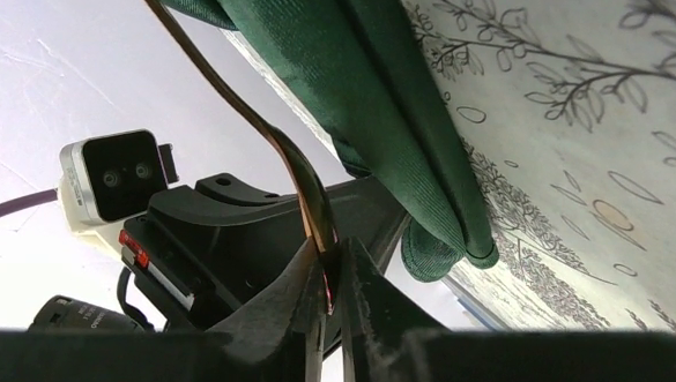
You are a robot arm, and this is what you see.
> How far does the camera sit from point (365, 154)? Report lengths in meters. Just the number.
0.112
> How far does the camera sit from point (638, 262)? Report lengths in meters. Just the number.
0.091
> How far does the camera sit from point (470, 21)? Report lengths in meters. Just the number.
0.072
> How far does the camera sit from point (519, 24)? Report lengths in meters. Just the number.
0.063
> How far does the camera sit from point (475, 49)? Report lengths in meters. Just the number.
0.078
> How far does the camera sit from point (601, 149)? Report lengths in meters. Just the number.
0.071
